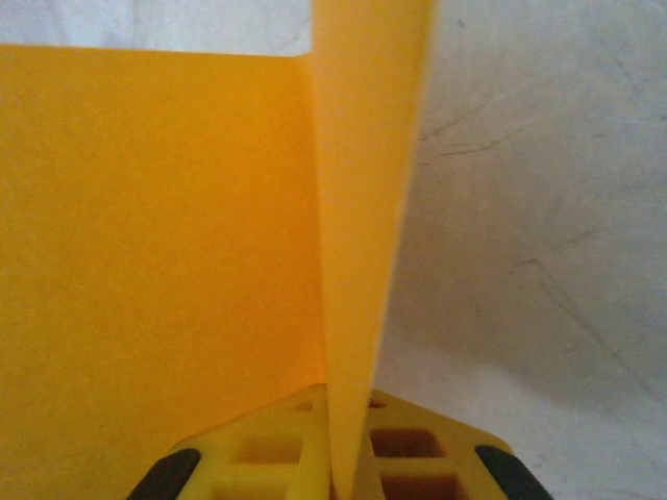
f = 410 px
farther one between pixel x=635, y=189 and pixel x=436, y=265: pixel x=436, y=265
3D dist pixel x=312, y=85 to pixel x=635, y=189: 0.05 m
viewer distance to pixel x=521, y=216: 0.08 m
